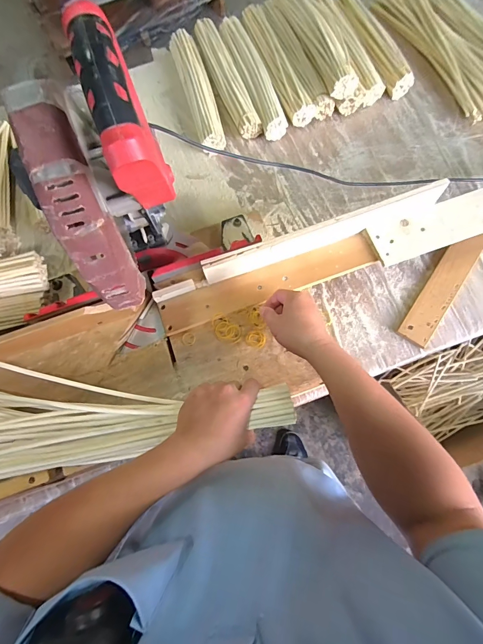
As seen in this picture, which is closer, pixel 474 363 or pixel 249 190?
pixel 249 190

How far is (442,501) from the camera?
0.33 metres

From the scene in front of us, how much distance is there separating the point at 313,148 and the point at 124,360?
2.198 feet

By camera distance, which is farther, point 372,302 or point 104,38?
point 372,302

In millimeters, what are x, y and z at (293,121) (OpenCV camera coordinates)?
(127, -486, 828)

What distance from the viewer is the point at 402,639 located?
210mm

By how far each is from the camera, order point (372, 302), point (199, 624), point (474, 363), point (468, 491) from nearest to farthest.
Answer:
point (199, 624) → point (468, 491) → point (372, 302) → point (474, 363)

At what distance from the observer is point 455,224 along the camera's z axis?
1.961ft

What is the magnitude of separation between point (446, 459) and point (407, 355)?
14.40 inches

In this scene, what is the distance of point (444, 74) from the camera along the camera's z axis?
2.813 ft

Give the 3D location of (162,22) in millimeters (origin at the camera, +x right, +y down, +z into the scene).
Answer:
(-448, -1703, 1944)

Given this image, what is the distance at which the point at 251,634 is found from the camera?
21.6 cm

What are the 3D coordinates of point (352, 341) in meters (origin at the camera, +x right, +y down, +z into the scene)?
(0.221, 0.040, 0.685)

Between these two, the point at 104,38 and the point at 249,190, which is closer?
the point at 104,38

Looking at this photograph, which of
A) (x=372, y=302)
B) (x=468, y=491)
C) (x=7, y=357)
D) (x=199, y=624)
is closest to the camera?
(x=199, y=624)

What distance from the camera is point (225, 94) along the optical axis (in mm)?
849

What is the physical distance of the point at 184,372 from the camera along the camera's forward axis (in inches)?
22.18

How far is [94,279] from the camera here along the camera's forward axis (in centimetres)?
34.3

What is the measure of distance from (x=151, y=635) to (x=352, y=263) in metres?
0.55

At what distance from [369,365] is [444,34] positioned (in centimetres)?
87.5

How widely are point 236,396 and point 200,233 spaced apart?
0.45 meters

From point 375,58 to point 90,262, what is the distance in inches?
35.59

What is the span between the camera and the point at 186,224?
780mm
